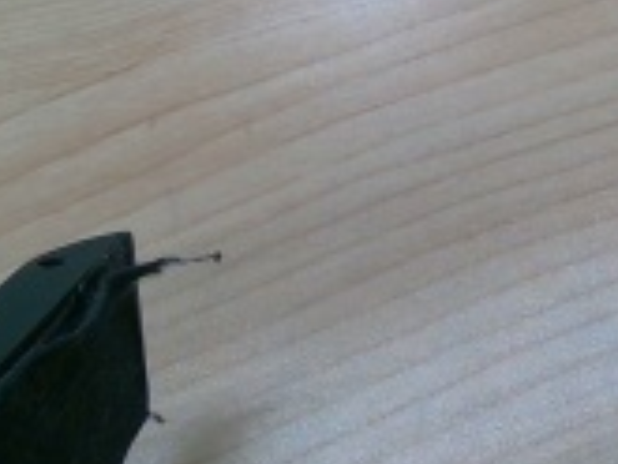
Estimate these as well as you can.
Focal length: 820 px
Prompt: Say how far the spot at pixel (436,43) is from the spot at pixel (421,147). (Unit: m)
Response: 0.025 meters

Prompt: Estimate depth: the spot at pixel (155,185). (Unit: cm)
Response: 13.8 centimeters

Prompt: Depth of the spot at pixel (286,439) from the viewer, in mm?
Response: 111 millimeters

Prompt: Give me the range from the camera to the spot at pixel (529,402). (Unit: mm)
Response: 110 millimeters

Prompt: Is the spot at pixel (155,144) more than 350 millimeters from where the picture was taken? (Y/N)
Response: N

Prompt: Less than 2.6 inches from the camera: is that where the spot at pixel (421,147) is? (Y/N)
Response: N

